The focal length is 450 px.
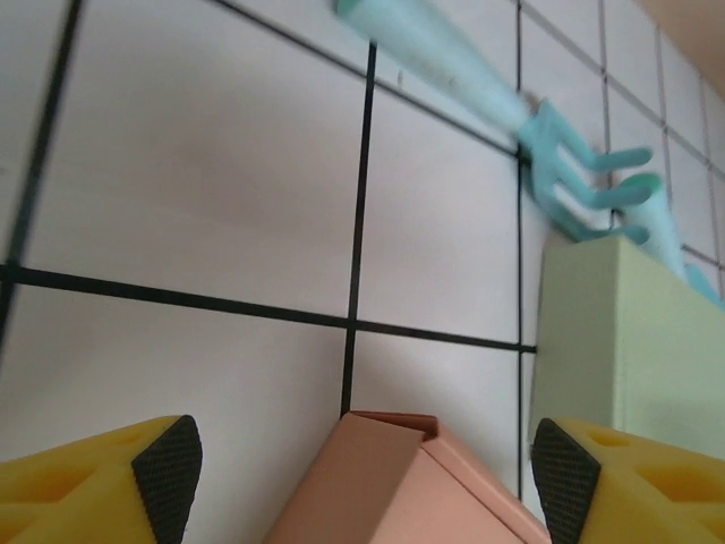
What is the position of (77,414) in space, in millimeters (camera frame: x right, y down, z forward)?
(-70, 35, 110)

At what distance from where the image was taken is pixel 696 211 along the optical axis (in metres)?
0.389

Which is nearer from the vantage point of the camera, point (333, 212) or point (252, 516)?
point (252, 516)

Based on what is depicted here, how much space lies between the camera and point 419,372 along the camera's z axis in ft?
0.584

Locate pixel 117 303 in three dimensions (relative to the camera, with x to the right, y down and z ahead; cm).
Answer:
(-6.5, 0.8, 11.9)

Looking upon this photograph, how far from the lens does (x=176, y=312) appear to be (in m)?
0.127

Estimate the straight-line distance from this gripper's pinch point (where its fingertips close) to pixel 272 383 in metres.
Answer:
0.056

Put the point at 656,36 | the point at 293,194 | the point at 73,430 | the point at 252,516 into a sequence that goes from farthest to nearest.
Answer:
1. the point at 656,36
2. the point at 293,194
3. the point at 252,516
4. the point at 73,430

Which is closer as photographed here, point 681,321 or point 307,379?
point 307,379

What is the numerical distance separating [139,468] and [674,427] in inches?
9.32

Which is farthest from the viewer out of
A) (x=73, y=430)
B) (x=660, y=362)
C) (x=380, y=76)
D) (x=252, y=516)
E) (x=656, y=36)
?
(x=656, y=36)

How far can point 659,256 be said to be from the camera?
290mm

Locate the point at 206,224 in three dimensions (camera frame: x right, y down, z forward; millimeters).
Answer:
(-47, -15, 136)

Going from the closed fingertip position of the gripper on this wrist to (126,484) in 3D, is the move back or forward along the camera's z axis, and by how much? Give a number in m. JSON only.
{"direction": "back", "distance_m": 0.026}

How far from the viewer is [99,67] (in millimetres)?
124

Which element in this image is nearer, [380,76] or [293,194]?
[293,194]

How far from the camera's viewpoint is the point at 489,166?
22.2 cm

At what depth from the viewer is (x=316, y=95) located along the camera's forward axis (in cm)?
16.6

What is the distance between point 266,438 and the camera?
0.453ft

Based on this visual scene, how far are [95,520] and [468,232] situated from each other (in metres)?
0.177

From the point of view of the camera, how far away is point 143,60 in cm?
13.1

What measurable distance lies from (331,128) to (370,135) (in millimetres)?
19

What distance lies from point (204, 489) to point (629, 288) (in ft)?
0.632

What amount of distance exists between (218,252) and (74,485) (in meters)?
0.077

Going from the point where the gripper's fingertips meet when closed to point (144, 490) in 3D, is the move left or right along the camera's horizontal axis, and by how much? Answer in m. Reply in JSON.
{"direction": "left", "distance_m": 0.037}

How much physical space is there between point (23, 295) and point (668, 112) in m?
0.464

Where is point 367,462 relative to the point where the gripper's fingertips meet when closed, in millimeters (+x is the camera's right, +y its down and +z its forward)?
(1, 20, 36)
